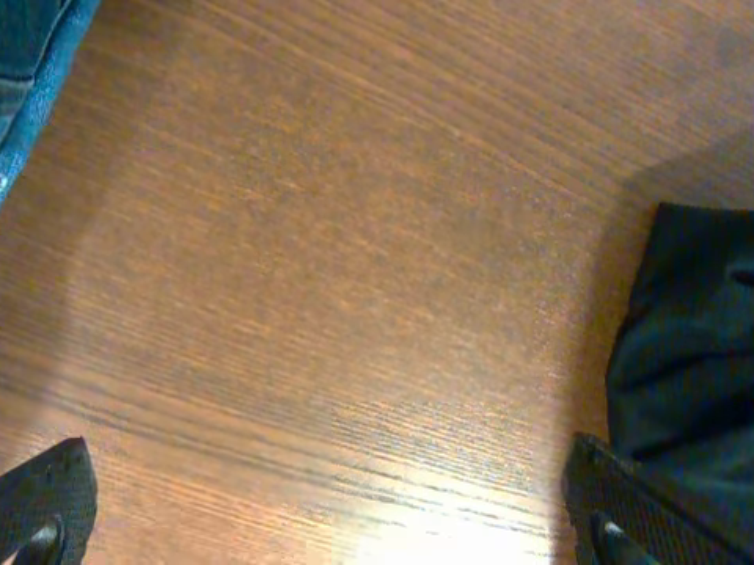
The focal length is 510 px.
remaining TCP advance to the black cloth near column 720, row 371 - 12.8 cm
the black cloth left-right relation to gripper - right
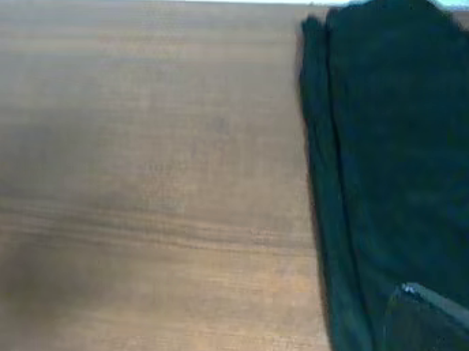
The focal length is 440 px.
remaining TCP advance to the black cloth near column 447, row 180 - 29.8 cm
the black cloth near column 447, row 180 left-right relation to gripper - right
